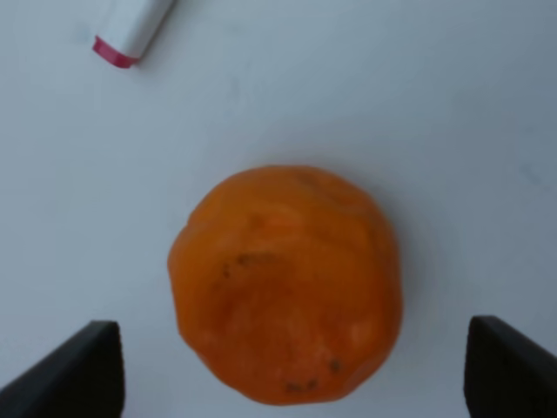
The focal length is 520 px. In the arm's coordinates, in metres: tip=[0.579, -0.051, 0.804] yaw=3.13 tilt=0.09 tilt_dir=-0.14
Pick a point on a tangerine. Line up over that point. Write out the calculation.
Tangerine: pixel (287, 283)
Where the gripper would land: (303, 290)
Gap right in the image ≈ -0.004 m
Gap up in the image ≈ 0.002 m
Image right, in the arm's axes = (cos(yaw), sin(yaw)) = (cos(3.13), sin(3.13)) = (-1.000, 0.012)
Image up, in the arm's axes = (-sin(yaw), cos(yaw)) = (-0.012, -1.000)
Move = gap right × image right + gap up × image up = -0.004 × (-1.000, 0.012) + 0.002 × (-0.012, -1.000) = (0.004, -0.002) m
Target = tip + move = (0.579, -0.051) + (0.004, -0.002) = (0.583, -0.053) m
Length of the move = √(0.004² + (-0.002)²) = 0.004 m
Lined up to begin with (within 0.02 m)? 0.004 < 0.02, so yes
